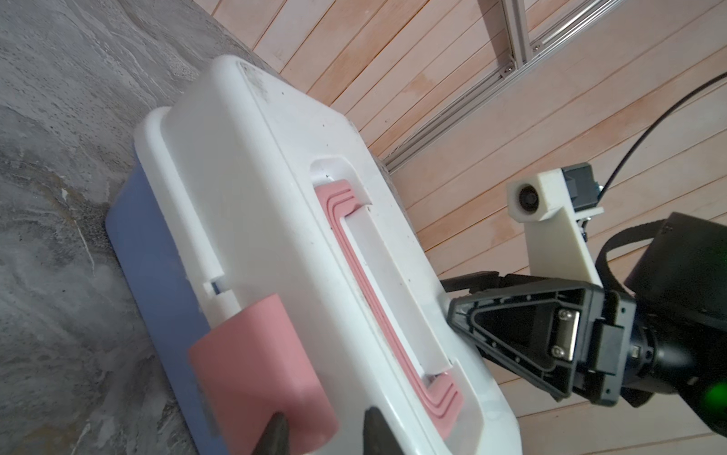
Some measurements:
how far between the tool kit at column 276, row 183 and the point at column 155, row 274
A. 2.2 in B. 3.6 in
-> B
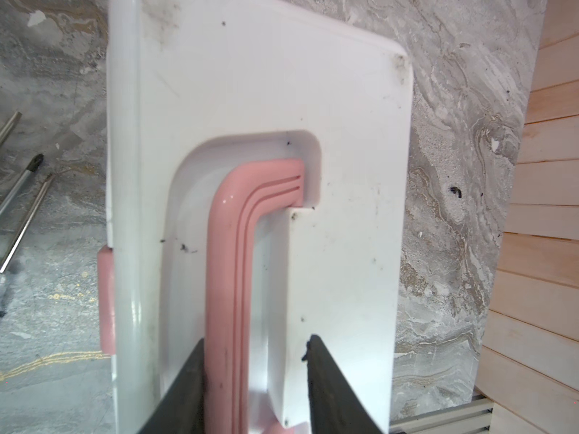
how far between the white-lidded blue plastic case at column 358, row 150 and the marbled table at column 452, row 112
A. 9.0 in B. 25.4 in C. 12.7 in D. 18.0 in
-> C
